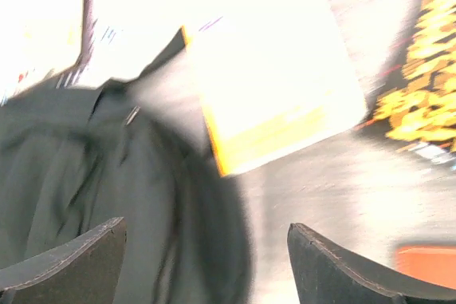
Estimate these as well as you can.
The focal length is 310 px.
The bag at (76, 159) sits 27.7 cm from the gripper's fingertips.
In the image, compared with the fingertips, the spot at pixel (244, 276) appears lower.
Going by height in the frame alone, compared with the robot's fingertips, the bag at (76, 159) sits higher.
